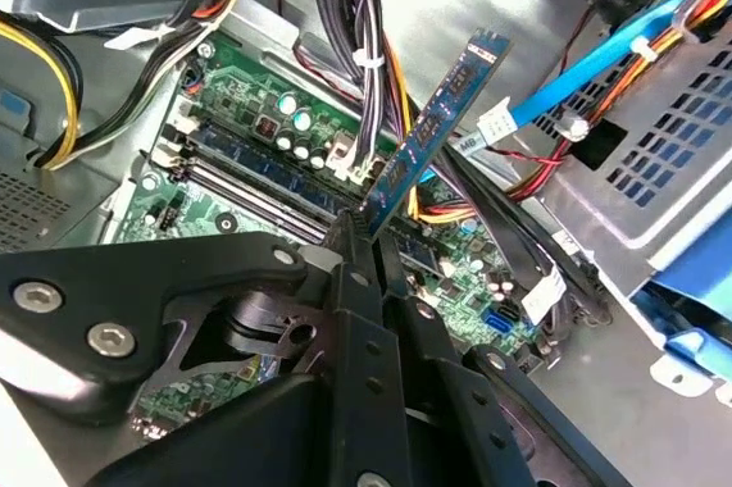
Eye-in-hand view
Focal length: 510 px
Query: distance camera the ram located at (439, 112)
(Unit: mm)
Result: 147 millimeters
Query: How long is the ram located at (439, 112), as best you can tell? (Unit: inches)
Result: 2.5 inches
